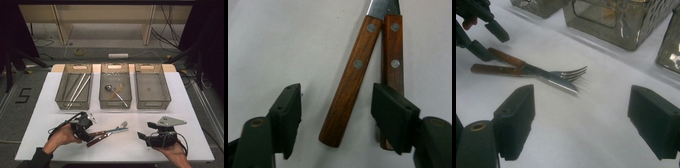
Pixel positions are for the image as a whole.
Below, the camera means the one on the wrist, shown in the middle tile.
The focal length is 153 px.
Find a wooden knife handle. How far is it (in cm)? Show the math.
Position in the image: (351, 80)
Endpoints: (327, 145), (374, 17)
Size in pixels = √((374 - 327)² + (145 - 17)²) = 136 px
Physical size ≈ 9.9 cm
Depth = focal length · physical size / size in pixels = 153 · 9.9 / 136 = 11.1 cm
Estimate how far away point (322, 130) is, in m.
0.111
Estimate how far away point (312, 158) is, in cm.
11.4
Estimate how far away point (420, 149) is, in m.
0.063
